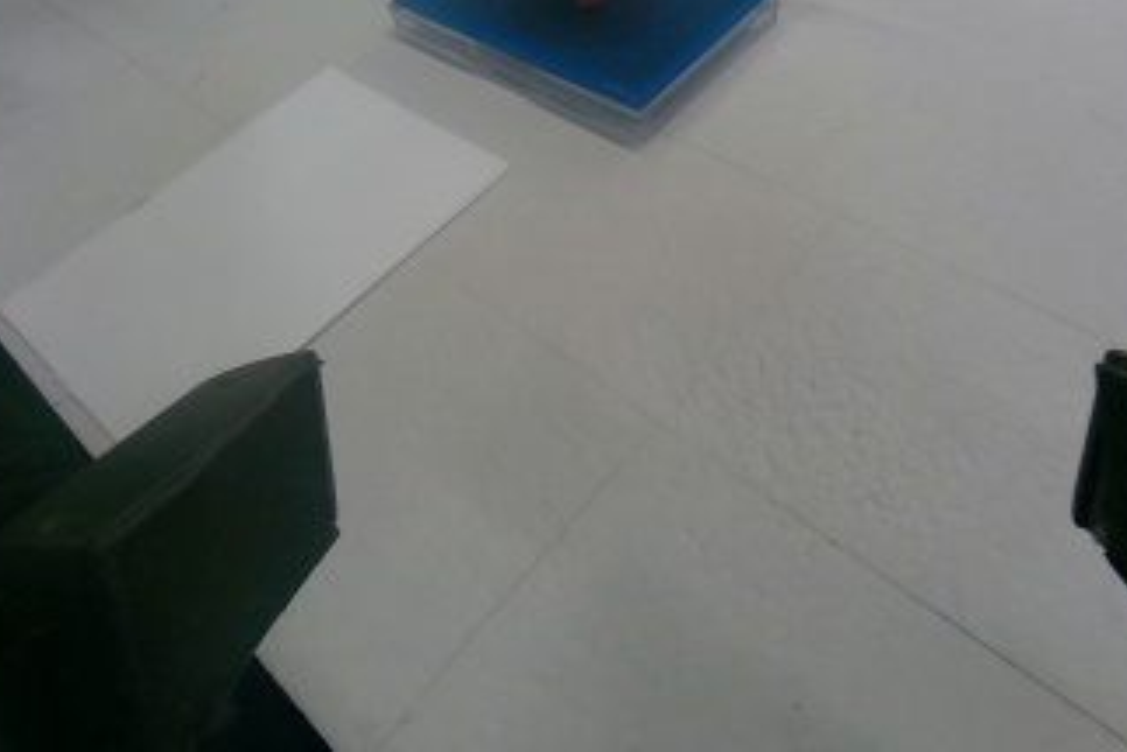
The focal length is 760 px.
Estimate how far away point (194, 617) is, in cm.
6.6
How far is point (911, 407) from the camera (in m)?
0.20
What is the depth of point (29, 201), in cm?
29.1
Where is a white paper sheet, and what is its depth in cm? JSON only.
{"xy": [222, 271], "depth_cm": 25.6}
